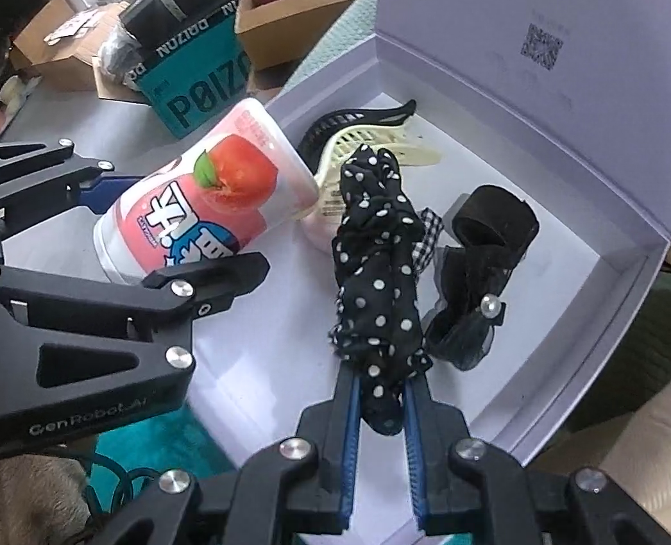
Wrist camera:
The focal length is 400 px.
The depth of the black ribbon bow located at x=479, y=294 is 18.3 cm.
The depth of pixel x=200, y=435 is 21.7 cm.
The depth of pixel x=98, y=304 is 9.8 cm.
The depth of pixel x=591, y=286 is 20.0 cm.
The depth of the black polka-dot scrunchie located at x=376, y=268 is 12.9 cm.
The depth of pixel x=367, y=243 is 13.4 cm.
